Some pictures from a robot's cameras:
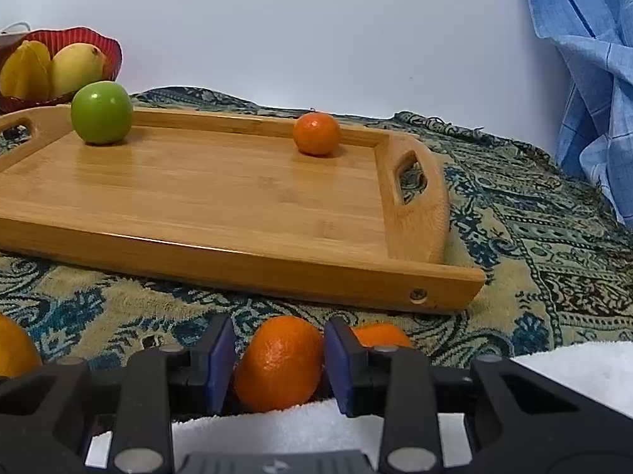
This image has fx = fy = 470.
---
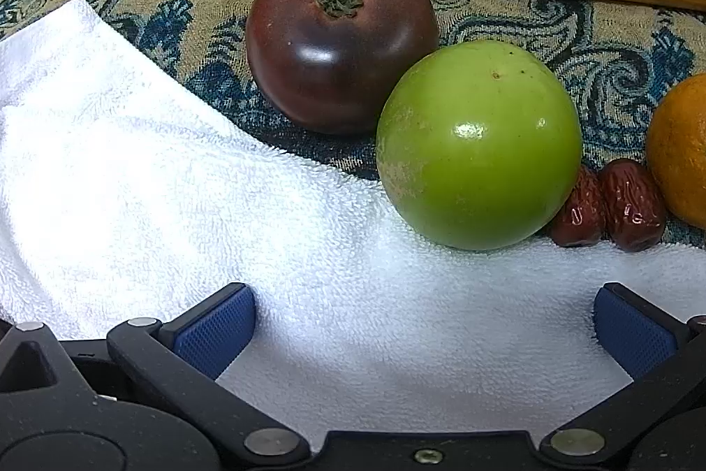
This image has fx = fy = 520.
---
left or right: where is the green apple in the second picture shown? right
